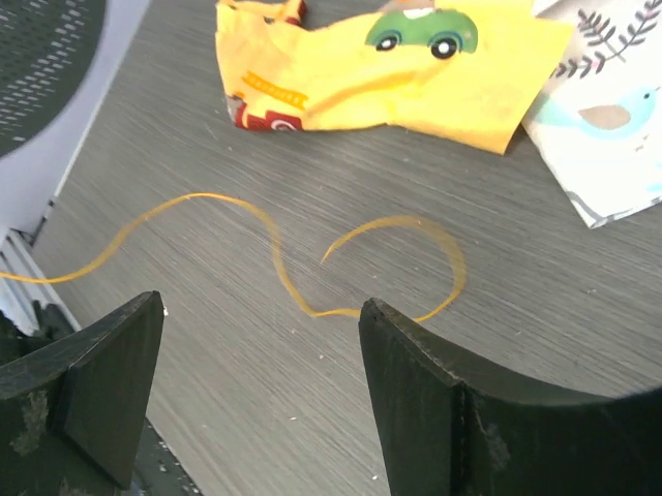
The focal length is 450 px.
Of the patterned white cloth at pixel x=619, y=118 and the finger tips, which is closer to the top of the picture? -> the patterned white cloth at pixel x=619, y=118
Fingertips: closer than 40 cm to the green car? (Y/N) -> Y
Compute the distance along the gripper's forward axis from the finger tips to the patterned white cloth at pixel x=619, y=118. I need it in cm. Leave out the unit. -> 15.6
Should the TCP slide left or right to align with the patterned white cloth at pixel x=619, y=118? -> right
